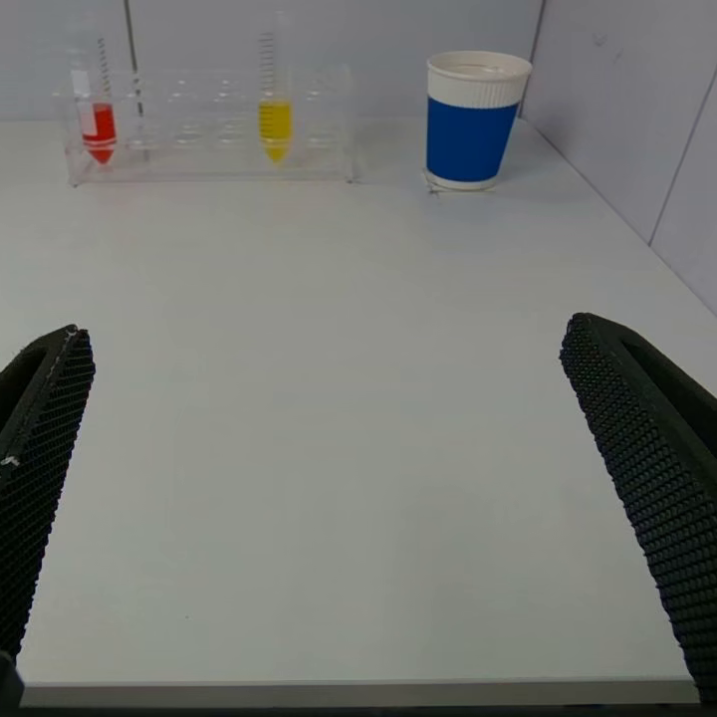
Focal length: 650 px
Question: If the blue-and-white paper cup were pushed sideways until it fit snugly against the test tube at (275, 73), which way would it travel in the photo, right or left?
Answer: Left

Question: In normalised coordinates running from -1 at the right edge to +1 at the left edge, is the blue-and-white paper cup's horizontal coordinate positive or negative?
Answer: Negative

